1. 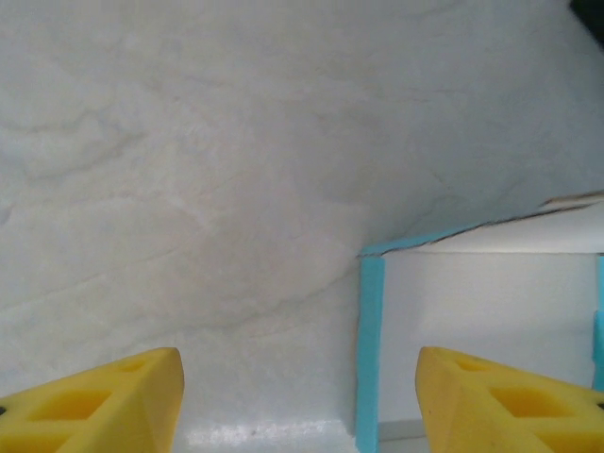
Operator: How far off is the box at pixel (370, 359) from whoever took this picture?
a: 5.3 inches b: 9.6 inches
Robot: b
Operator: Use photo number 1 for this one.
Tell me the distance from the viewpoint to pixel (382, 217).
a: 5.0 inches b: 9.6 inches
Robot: b
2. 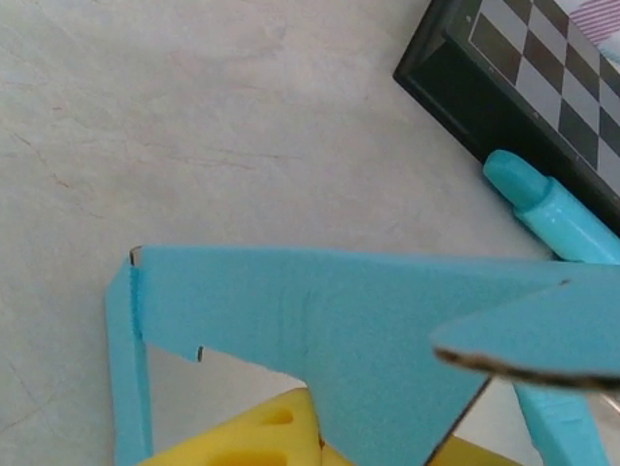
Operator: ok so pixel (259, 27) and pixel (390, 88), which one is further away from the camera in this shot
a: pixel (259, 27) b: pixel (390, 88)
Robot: b
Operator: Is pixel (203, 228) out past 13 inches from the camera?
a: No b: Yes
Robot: a
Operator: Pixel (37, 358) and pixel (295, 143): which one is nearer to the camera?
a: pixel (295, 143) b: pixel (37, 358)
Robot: b
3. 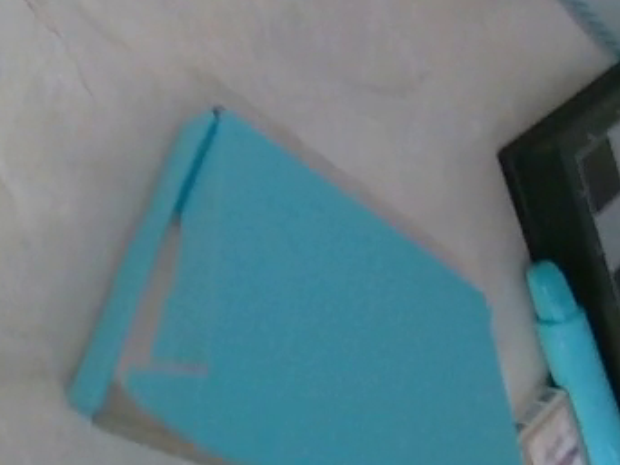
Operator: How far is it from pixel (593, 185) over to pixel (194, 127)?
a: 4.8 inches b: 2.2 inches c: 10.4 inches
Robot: c
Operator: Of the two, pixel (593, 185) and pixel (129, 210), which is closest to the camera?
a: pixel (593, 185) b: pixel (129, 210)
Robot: b
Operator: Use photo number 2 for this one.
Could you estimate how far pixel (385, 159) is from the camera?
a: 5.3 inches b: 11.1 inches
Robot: b
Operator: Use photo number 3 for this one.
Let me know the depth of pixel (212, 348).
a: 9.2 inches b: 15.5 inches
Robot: a
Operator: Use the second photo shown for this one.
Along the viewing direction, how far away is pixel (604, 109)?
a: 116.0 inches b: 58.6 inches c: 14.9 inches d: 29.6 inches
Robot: c
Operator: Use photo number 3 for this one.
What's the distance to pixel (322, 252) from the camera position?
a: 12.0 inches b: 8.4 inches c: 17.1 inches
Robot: a
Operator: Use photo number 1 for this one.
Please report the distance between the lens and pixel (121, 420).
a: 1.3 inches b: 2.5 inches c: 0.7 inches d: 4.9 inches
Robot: b
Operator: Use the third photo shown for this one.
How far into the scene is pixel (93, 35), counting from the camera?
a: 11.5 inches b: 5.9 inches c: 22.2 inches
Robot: a
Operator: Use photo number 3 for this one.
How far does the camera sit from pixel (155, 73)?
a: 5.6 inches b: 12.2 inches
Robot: b
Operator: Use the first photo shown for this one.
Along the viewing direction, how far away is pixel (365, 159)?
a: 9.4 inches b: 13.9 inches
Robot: a
